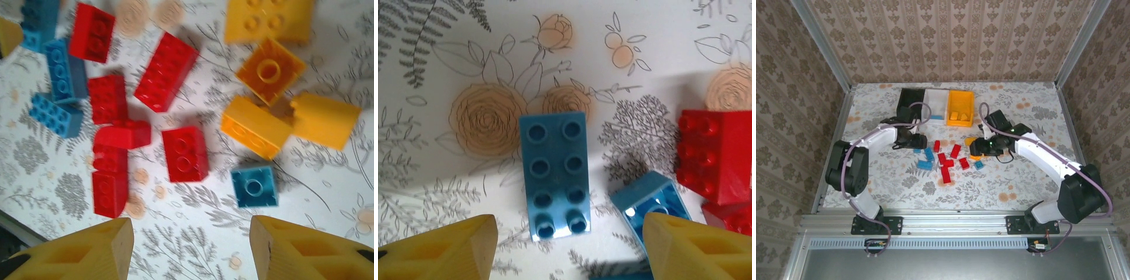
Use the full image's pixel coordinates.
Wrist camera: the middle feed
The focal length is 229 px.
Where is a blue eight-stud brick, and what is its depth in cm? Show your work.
Position in the image: (555, 175)
Edge pixels: (552, 114), (560, 236)
Apparent size = sqrt((560 - 552)^2 + (236 - 114)^2) = 122 px
True size ≈ 6.2 cm
Distance = focal length * true size / apparent size = 229 * 6.2 / 122 = 11.6 cm
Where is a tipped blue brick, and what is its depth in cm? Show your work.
Position in the image: (650, 202)
Edge pixels: (628, 225), (679, 193)
Apparent size = sqrt((679 - 628)^2 + (225 - 193)^2) = 60 px
True size ≈ 3.2 cm
Distance = focal length * true size / apparent size = 229 * 3.2 / 60 = 12.2 cm
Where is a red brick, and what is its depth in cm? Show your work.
Position in the image: (715, 153)
Edge pixels: (713, 202), (714, 111)
Apparent size = sqrt((714 - 713)^2 + (202 - 111)^2) = 91 px
True size ≈ 4.7 cm
Distance = focal length * true size / apparent size = 229 * 4.7 / 91 = 11.8 cm
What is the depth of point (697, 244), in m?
0.070
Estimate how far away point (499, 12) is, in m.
0.112
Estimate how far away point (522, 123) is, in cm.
10.4
